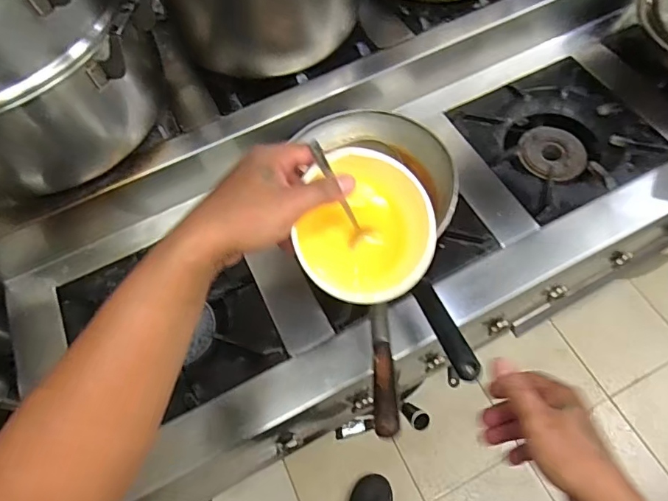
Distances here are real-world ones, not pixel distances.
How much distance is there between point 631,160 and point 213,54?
752mm

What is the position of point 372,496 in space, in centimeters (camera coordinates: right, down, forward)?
(10.6, 67.1, 127.2)

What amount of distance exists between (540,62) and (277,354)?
32.07 inches

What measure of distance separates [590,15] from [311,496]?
1350mm

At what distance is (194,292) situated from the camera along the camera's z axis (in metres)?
0.324

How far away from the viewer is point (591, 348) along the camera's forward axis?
4.487 feet

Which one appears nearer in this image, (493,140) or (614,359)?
(493,140)

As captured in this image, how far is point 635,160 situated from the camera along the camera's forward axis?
79.8cm

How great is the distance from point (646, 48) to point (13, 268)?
1.274 meters

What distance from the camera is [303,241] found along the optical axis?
0.401 m

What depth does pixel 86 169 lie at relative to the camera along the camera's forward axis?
0.838m

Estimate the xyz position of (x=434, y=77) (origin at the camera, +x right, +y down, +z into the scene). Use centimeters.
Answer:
(20.4, -35.0, 94.1)

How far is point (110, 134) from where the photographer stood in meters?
0.787

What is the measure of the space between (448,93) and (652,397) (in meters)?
1.033

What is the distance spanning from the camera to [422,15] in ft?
2.908

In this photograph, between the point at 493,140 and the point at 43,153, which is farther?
the point at 493,140

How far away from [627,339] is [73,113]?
1.502 m

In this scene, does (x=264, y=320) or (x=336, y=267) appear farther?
(x=264, y=320)

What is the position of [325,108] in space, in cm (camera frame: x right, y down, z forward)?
(-1.5, -27.1, 89.5)

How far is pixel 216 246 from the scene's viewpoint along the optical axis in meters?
0.317

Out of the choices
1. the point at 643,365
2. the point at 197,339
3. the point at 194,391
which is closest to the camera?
the point at 194,391

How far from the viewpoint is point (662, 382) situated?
50.62 inches

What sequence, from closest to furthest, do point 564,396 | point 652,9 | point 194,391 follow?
point 564,396 → point 194,391 → point 652,9
